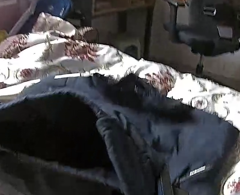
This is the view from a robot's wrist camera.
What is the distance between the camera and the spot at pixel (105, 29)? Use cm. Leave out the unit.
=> 211.7
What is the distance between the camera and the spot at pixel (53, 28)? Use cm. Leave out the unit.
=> 103.4
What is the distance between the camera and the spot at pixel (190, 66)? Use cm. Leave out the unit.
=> 220.1
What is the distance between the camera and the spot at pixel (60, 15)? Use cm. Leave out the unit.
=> 113.3
